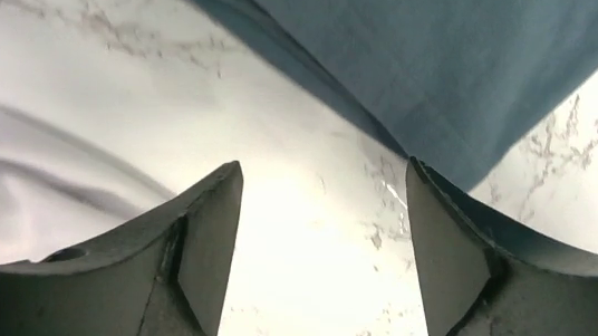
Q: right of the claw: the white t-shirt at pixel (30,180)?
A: nope
